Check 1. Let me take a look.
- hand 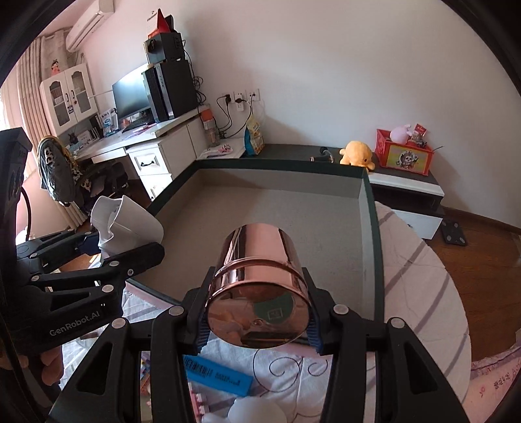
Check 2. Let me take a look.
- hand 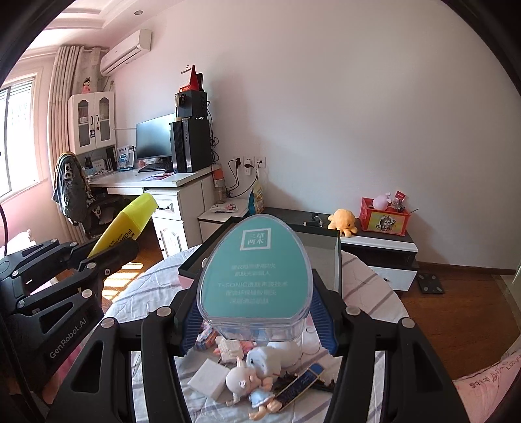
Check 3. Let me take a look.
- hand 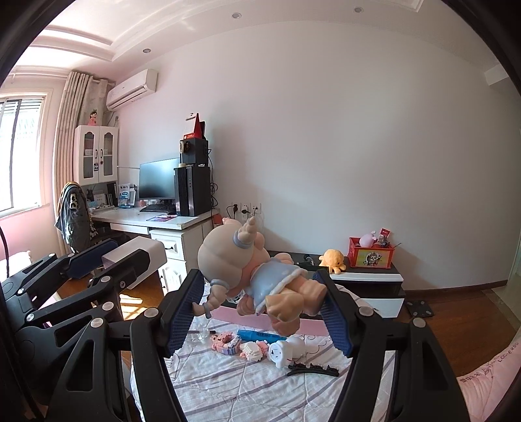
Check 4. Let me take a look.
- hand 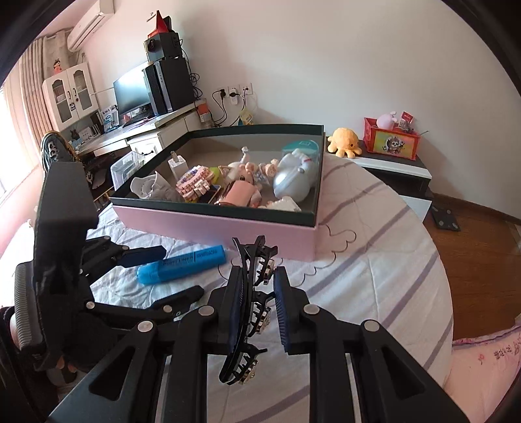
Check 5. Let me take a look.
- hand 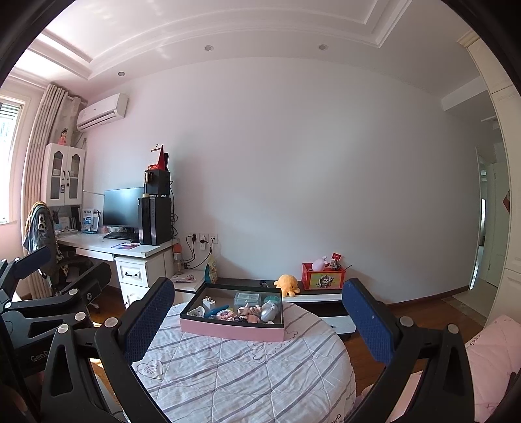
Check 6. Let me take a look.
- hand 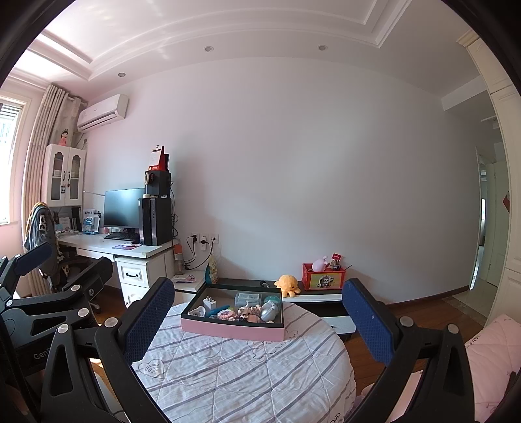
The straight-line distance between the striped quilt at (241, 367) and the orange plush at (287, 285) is 1.070 m.
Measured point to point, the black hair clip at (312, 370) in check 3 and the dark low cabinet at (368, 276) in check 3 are 1.101 m apart.
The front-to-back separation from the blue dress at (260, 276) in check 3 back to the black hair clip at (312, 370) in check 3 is 0.170 m.
